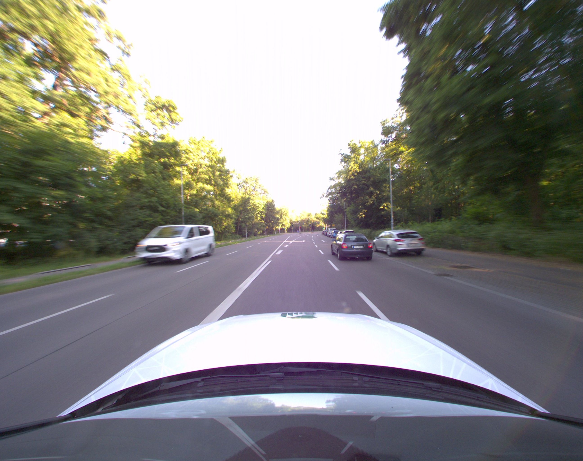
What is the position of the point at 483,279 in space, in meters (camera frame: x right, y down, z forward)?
(5.47, 1.45, 6.37)

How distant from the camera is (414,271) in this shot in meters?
7.87

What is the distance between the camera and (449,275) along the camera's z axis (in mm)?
7179

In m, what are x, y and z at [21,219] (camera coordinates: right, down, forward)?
(-11.63, -0.41, 9.25)

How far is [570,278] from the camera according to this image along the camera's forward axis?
589 centimetres

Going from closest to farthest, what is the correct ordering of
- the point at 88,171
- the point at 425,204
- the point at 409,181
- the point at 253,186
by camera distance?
the point at 88,171 < the point at 425,204 < the point at 409,181 < the point at 253,186

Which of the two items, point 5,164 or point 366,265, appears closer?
point 366,265

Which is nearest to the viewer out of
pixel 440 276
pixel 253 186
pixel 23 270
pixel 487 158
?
pixel 440 276

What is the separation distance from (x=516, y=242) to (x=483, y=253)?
5.00ft

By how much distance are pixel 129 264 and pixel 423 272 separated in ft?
41.2

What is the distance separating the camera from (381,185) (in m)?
27.0

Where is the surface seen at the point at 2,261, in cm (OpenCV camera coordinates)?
(-1472, 160, 1095)

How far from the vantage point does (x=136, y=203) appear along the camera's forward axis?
1537cm

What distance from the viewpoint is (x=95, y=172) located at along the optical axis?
40.0 feet

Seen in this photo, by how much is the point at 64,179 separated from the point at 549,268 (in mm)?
20176

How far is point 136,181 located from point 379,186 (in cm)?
2715

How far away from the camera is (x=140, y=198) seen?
660 inches

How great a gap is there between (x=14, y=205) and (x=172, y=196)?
12.9 m

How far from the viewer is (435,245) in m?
15.3

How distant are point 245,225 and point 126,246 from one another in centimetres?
3007

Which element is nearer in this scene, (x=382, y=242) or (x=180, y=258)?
(x=180, y=258)

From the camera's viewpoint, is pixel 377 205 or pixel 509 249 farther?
pixel 377 205

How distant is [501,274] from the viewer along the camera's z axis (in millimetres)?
6789
